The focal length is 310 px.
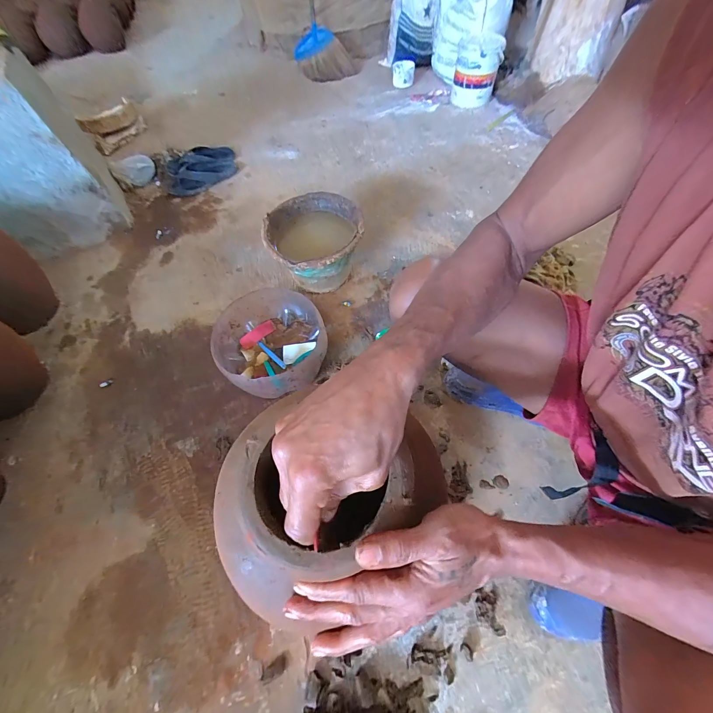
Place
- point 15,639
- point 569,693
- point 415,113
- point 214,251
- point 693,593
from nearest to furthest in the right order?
point 693,593 → point 569,693 → point 15,639 → point 214,251 → point 415,113

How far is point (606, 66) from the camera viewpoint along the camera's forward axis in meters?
1.13

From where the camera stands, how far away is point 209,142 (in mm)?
1830

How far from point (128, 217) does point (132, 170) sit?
26.2 cm

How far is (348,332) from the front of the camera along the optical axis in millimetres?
779

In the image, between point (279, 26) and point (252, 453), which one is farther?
point (279, 26)

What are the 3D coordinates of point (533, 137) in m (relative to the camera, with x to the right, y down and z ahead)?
(0.661, -0.819, 1.145)

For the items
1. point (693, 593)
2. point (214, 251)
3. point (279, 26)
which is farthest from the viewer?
point (279, 26)

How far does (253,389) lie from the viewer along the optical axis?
0.64 meters

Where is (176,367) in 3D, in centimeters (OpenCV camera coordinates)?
(-45.2, 2.8, 76.9)

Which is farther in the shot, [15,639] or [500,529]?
[15,639]

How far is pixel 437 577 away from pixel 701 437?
19.6cm

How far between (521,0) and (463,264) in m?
1.56

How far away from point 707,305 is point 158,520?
80.5cm

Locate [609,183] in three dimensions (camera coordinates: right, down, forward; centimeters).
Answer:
(17.7, -12.1, 21.4)

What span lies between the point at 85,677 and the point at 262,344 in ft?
2.10

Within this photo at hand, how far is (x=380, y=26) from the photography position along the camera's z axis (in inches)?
58.90

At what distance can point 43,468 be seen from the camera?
652mm

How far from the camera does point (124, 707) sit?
472 mm

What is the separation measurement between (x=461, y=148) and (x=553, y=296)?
3.250 feet

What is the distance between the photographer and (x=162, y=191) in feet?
3.79

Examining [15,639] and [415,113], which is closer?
[15,639]

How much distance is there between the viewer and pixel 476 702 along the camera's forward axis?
0.46 metres
